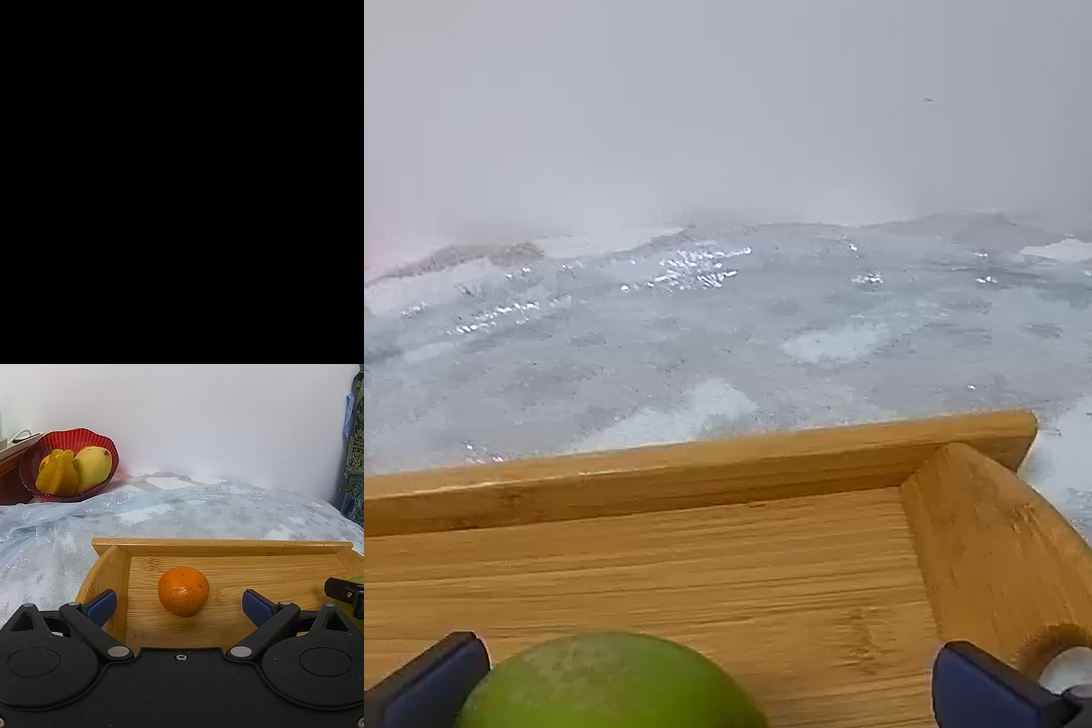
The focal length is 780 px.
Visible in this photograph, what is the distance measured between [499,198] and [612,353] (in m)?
0.267

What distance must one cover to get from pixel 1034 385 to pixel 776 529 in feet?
0.440

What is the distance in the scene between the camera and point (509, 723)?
3.74 inches

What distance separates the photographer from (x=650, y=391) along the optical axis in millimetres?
307

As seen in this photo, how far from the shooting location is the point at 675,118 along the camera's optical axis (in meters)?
0.524

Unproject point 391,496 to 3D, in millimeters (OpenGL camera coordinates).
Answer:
(-102, -38, -219)

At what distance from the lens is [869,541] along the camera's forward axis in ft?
0.667

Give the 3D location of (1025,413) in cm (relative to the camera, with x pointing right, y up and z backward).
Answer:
(8.7, -1.3, -21.7)

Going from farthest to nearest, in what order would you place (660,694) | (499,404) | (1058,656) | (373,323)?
1. (373,323)
2. (499,404)
3. (1058,656)
4. (660,694)

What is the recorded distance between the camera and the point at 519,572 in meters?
0.206

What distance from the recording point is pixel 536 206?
0.553 meters

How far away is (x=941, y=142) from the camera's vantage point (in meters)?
0.527

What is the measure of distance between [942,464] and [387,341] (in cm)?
29.8

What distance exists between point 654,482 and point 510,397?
0.122 meters

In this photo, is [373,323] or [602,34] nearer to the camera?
[373,323]

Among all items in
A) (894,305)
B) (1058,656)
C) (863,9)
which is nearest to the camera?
(1058,656)

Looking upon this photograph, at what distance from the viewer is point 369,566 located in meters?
0.213

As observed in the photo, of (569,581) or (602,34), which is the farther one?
(602,34)

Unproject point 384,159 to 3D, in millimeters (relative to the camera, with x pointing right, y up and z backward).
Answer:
(-253, 158, -532)

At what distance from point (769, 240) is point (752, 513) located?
0.245 meters

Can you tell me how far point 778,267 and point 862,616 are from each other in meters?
0.251

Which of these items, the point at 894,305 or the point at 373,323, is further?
the point at 373,323

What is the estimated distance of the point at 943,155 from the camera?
53.2cm
